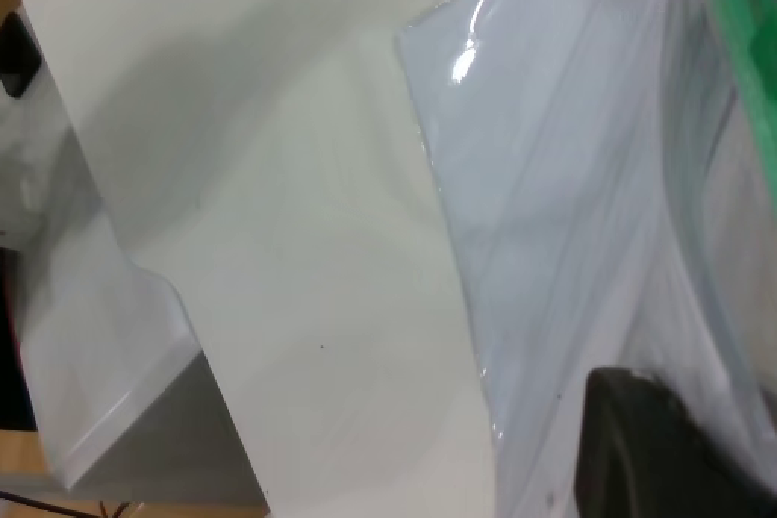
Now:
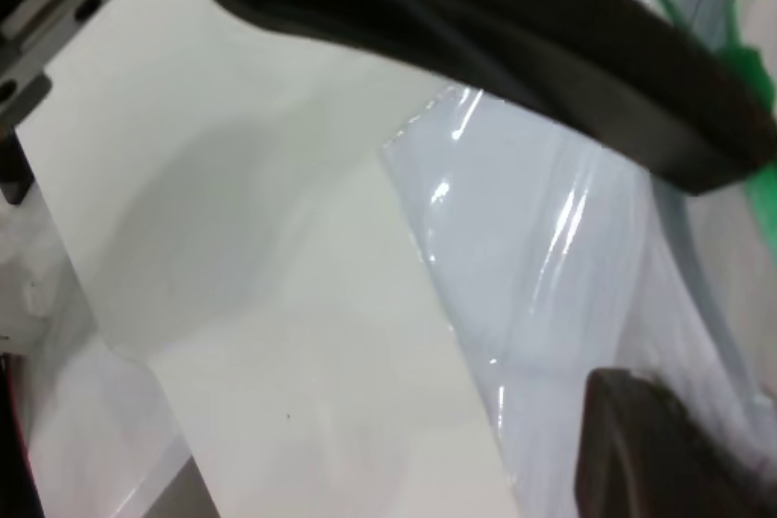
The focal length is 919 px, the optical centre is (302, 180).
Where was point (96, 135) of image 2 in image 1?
[117, 30]
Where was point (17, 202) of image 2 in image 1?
[17, 94]
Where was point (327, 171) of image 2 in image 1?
[377, 87]
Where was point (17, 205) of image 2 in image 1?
[17, 97]
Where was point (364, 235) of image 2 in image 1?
[415, 159]
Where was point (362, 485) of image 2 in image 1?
[398, 422]
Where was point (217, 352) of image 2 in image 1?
[243, 270]
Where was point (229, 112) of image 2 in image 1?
[268, 15]
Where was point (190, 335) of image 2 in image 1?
[213, 250]
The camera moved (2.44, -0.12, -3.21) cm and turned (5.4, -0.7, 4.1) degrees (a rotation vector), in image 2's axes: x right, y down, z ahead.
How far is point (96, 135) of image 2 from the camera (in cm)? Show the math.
Match in image 1: (117, 30)
Lens distortion: small
Corrected for the turn = (117, 30) rotated by (-5.4, 0.7, -4.1) degrees = (123, 131)
Parallax in x = 123 - 96 = 27 px
Pixels from centre = 123 - 302 = -179 px
Depth = (focal length × move right - pixels from centre × move ahead) / parallax = (919 × 2.44 - (-179) × (-3.21)) / 27 = (2242.36 - 574.59) / 27 = 1667.77 / 27 = 61.8 cm
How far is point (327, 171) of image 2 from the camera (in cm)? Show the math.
Match in image 1: (377, 87)
Lens distortion: small
Corrected for the turn = (377, 87) rotated by (-5.4, 0.7, -4.1) degrees = (384, 168)
Parallax in x = 384 - 327 = 57 px
Pixels from centre = 384 - 302 = 82 px
Depth = (focal length × move right - pixels from centre × move ahead) / parallax = (919 × 2.44 - 82 × (-3.21)) / 57 = (2242.36 - (-263.22)) / 57 = 2505.58 / 57 = 44.0 cm
